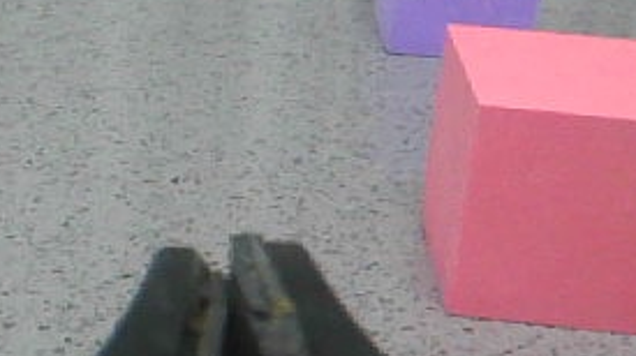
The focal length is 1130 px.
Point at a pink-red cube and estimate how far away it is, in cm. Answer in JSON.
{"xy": [574, 149], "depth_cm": 27.7}
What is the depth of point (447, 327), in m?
0.291
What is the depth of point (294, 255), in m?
0.116
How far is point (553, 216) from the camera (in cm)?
28.4
